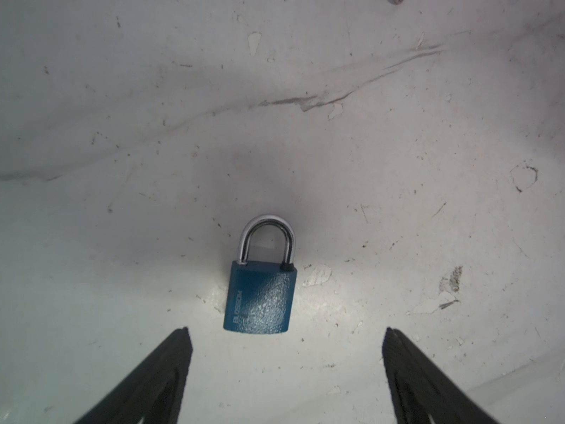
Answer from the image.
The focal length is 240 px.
For my lab report, what is the width of the shut lock at (259, 297), in millimeters?
Answer: roughly 37 millimetres
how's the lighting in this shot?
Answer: A bit dim, darker toward the corners.
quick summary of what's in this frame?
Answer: A blue padlock with a silver shackle lies on a worn, pale marble-look surface, with two dark gripper fingers at the bottom edge.
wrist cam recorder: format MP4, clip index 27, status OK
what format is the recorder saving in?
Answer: The recorder is saving in MP4 format.
